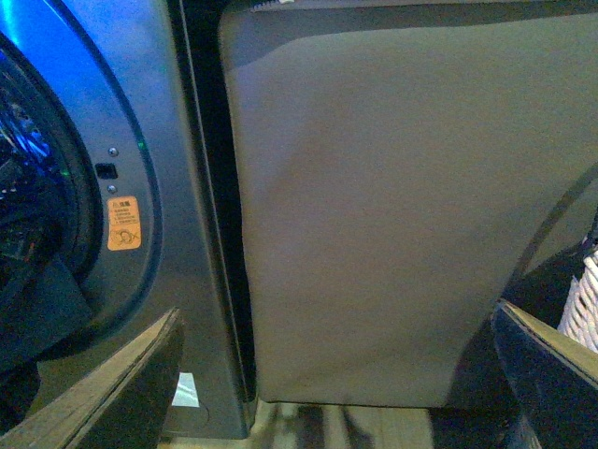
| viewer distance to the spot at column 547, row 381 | 8.0 centimetres |
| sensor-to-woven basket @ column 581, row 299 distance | 26.9 centimetres |
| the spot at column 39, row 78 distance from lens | 30.6 centimetres |
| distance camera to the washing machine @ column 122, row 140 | 33.1 centimetres |
